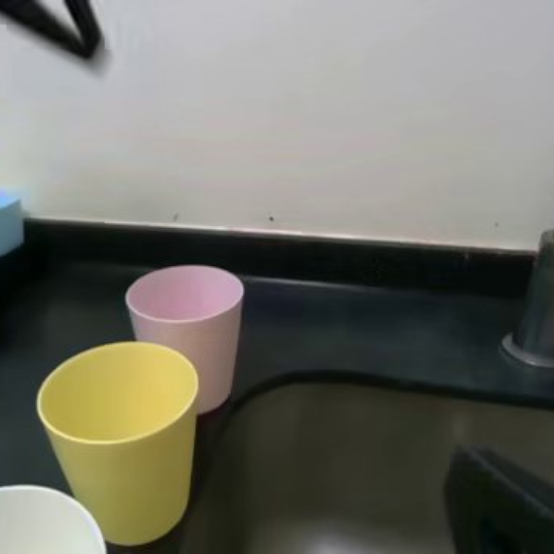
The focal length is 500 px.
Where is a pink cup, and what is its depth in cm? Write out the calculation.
Position in the image: (190, 330)
Edge pixels: (134, 331), (237, 344)
Apparent size = sqrt((237 - 134)**2 + (344 - 331)**2) = 104 px
Physical size ~ 6.9 cm
Depth = focal length * physical size / apparent size = 500 * 6.9 / 104 = 33.2 cm
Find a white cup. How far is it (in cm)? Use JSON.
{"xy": [20, 525], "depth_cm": 23.7}
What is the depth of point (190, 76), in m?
0.479
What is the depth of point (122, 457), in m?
0.230
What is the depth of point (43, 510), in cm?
23.6
